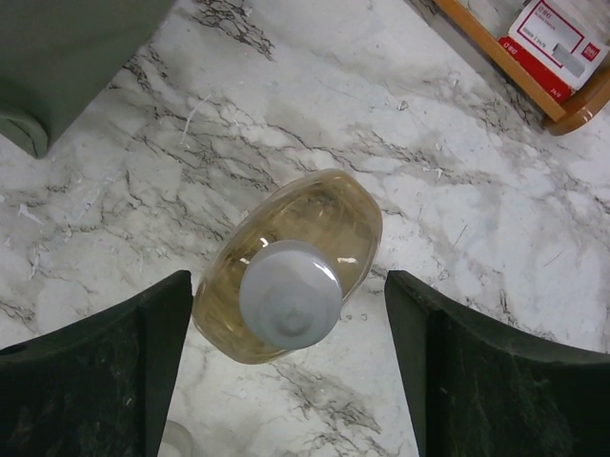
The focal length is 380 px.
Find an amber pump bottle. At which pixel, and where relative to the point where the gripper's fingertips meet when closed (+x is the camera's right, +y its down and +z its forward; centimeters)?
[287,262], offset (0.1, -0.9, -4.4)

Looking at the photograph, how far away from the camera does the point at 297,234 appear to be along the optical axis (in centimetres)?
13.6

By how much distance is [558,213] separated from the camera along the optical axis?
30.2 cm

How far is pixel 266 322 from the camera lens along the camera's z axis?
4.18 inches

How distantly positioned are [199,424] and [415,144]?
278mm

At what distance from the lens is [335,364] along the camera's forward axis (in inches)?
11.87

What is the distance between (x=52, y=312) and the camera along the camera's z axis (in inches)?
10.98

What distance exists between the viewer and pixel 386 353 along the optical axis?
0.997 feet

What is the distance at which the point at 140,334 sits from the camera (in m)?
0.100

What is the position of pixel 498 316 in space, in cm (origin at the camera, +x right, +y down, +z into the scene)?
(15.8, 7.1, 30.8)

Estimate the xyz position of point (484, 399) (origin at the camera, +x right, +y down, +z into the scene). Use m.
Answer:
(0.033, 0.032, 0.070)

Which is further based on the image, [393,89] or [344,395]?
[344,395]

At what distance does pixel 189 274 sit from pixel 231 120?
6.36 inches

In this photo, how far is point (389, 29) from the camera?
27.6cm

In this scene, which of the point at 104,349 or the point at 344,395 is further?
the point at 344,395

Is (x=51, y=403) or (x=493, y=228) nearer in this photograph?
(x=51, y=403)

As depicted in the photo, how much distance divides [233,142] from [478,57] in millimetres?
197

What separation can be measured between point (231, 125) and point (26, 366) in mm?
236
